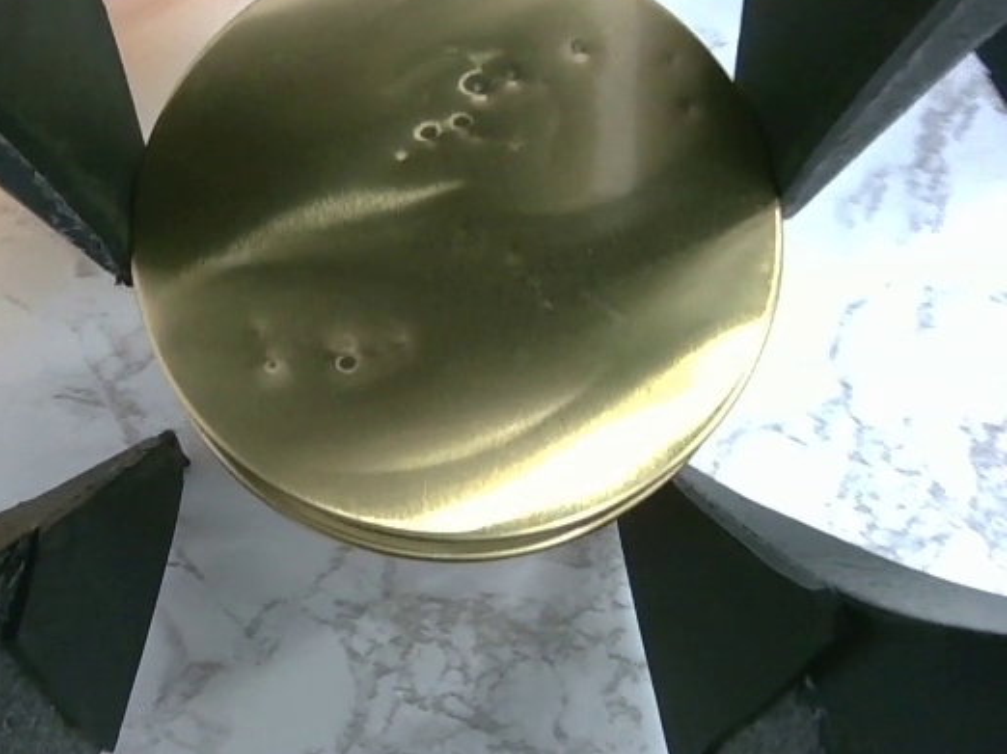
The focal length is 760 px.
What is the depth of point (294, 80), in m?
0.097
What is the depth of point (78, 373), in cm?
15.8
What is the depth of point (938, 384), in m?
0.162
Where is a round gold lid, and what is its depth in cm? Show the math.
Pixel: (456, 226)
Edge pixels: (179, 395), (737, 96)
Span in the image = √((737 − 179)² + (395 − 96)²) = 633 px
Actual span ≈ 7.9 cm
Distance from the camera = focal length × actual span ÷ span in the image = 760 × 7.9 ÷ 633 = 9.5 cm
